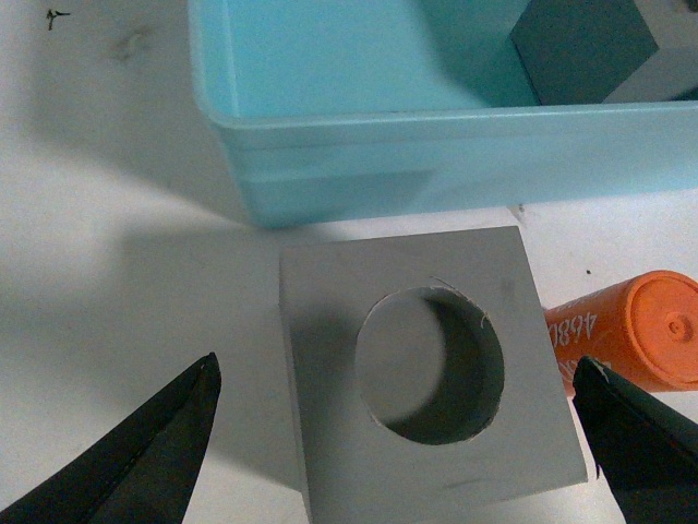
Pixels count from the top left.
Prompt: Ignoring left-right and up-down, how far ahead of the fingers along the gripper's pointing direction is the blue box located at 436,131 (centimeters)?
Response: Roughly 7.4 centimeters ahead of the tips.

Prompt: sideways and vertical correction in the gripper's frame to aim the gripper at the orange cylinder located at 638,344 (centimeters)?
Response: To center the orange cylinder located at 638,344 on the tool axis, the gripper moves 9.6 centimeters to the right and 3.3 centimeters down.

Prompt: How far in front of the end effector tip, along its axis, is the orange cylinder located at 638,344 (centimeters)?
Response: Still 4.4 centimeters.

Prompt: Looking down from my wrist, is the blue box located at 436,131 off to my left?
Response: No.

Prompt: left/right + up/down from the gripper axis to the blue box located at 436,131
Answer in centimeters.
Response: The sideways and vertical offset from the gripper's axis to the blue box located at 436,131 is 2.1 centimeters to the right and 3.6 centimeters up.

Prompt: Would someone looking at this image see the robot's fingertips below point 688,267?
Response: Yes.

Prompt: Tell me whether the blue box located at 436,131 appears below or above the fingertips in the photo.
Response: In the photo, the blue box located at 436,131 is above the fingertips.

